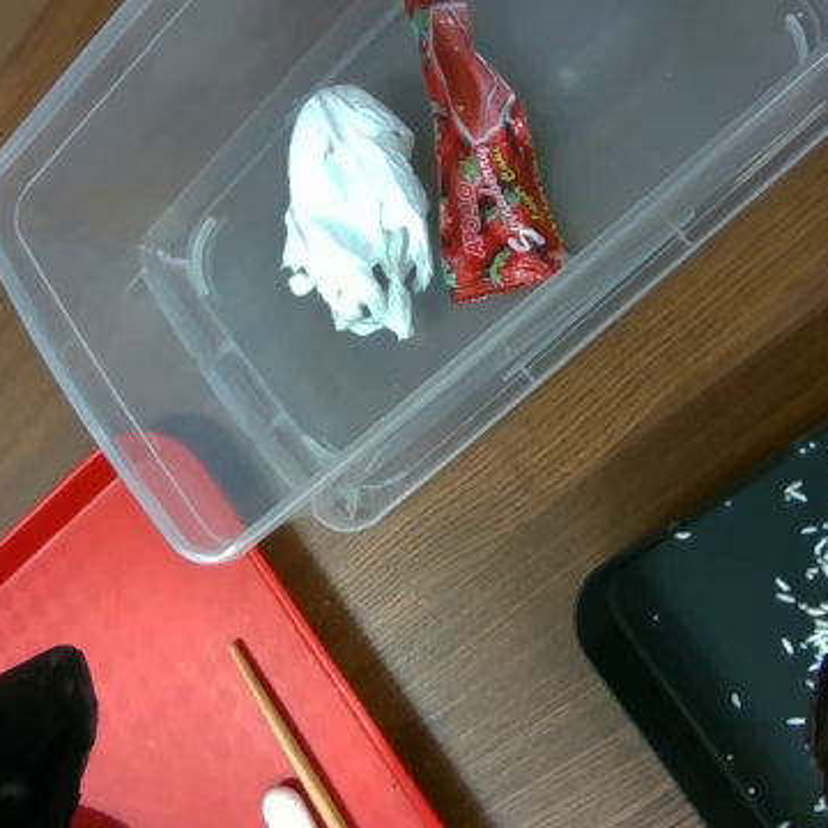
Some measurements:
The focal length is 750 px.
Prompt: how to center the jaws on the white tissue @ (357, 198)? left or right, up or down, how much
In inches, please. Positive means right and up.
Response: (-1.6, 0.9)

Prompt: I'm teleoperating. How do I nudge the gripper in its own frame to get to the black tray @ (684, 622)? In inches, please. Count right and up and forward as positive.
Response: (3.7, -5.3, 6.7)

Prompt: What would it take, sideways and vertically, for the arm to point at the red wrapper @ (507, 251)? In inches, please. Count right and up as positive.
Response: (0.8, 0.2)

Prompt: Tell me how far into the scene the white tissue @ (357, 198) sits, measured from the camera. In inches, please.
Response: 12.4

